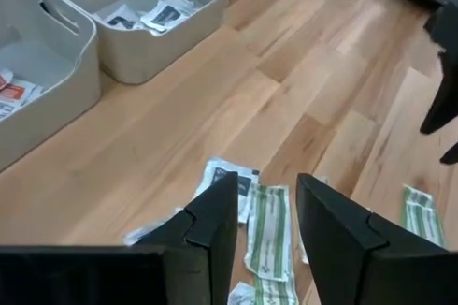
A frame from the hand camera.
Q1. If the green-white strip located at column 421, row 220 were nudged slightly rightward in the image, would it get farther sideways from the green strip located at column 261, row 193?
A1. yes

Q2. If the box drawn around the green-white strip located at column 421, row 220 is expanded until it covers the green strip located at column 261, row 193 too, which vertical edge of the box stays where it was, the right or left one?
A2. right

